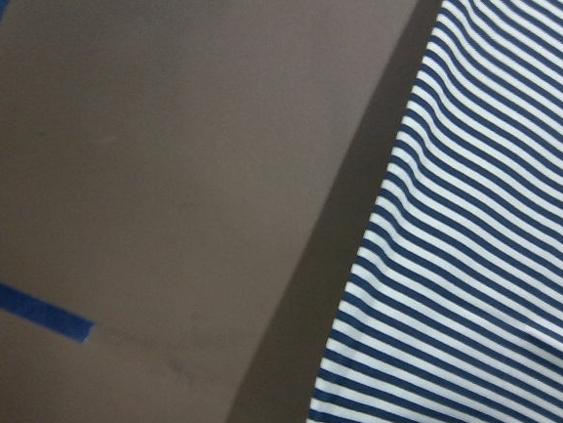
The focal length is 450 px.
From the lens, the spot at (304, 105) is about 21.5 centimetres away.
In this image, the depth of the spot at (382, 394) is roughly 19.5 centimetres.
Seen from the camera, the spot at (90, 138) lies at a depth of 20.7 centimetres.
The spot at (220, 403) sits 20.7 centimetres from the camera.
